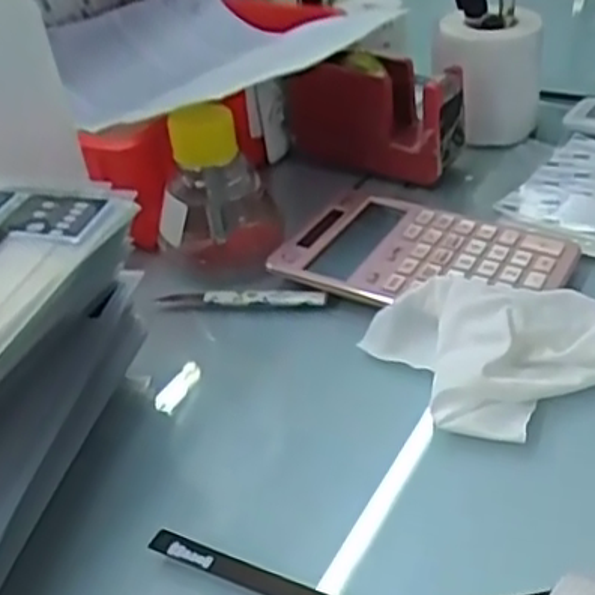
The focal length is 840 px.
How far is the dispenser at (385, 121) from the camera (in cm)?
65.4
